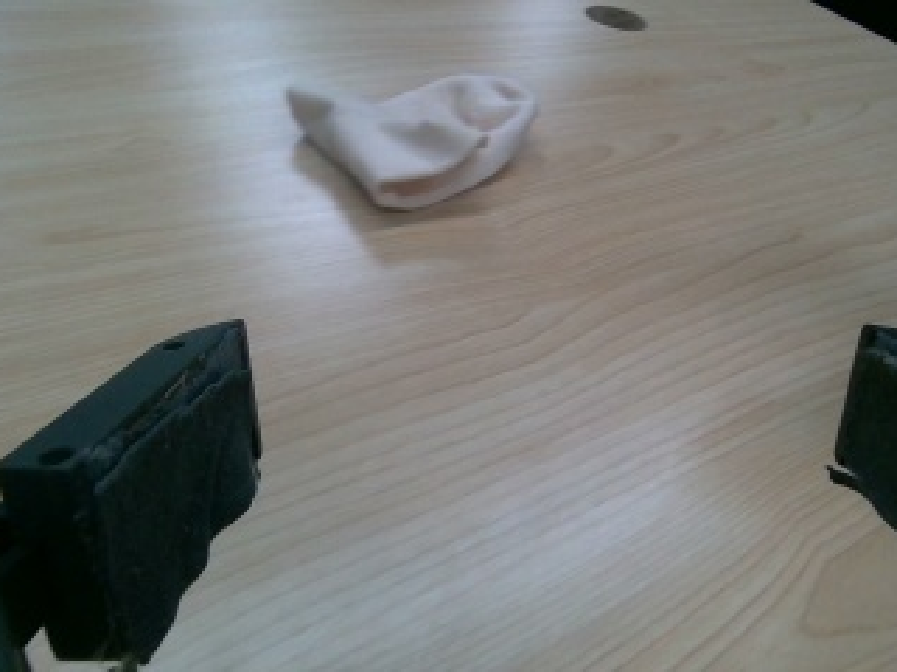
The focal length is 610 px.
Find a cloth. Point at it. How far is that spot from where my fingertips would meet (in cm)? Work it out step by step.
Where the fingertips would meet: at (537, 376), depth ≈ 11.4 cm
Cloth: at (424, 144), depth ≈ 25.3 cm
Ahead = object depth − fingertip depth = 25.3 − 11.4 = 13.9 cm
Right of the fingertips ≈ -3.5 cm
Down from the fingertips ≈ -8.7 cm
Distance = √(ahead² + right² + down²) = √(13.9² + (-3.5)² + (-8.7)²) = 16.8 cm
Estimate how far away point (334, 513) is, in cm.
16.4
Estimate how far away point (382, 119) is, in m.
0.262
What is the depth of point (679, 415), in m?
0.205
